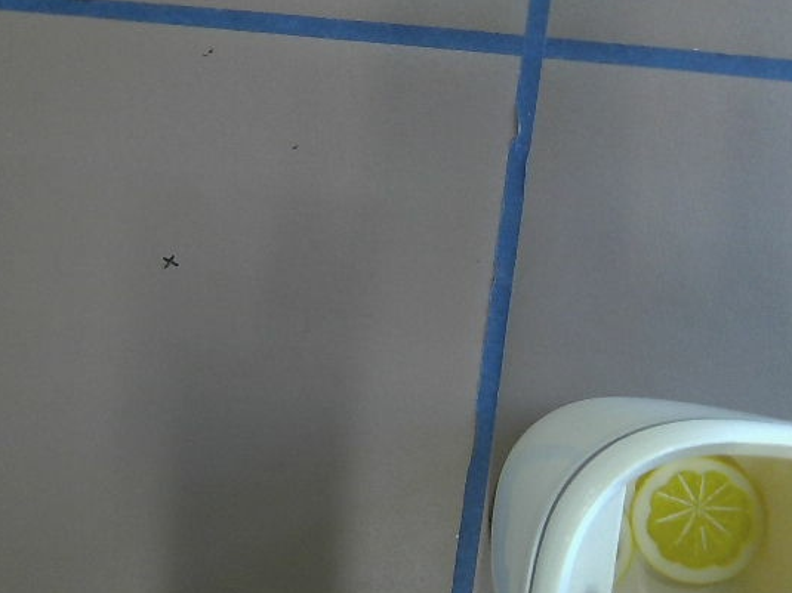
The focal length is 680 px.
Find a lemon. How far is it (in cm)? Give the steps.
Location: (696, 516)
Edge pixels: (631, 520), (763, 520)
Apparent span = 763 - 631 = 132 px
Physical span: about 6.0 cm
Depth = focal length * physical span / apparent span = 680 * 6.0 / 132 = 30.9 cm
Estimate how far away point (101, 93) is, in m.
0.350
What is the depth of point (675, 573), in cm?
32.3
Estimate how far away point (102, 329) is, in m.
0.352
